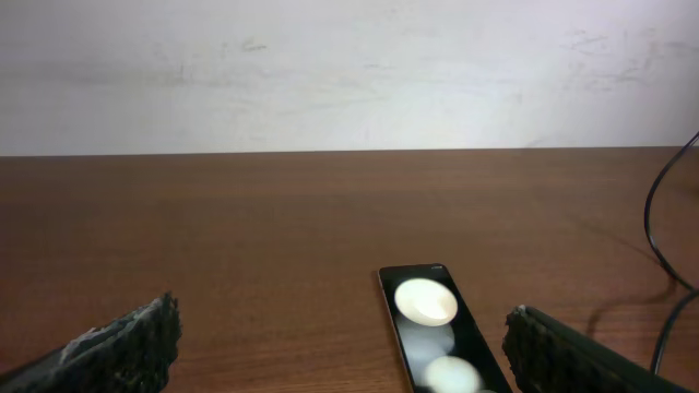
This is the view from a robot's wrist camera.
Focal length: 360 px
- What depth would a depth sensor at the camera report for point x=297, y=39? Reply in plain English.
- 20.9 inches or so.
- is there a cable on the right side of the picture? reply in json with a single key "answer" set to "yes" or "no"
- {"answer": "yes"}
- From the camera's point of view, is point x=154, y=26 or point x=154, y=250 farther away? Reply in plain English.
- Point x=154, y=26 is further.
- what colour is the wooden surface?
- the wooden surface is brown.
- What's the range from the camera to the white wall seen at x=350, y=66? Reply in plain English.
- Roughly 22.0 inches from the viewpoint.
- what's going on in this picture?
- a gripper with two dark, rough-looking fingers is over a wooden surface where a flat black rectangular object with bright round spots on it lies, with a cord off to one side and a pale wall behind.
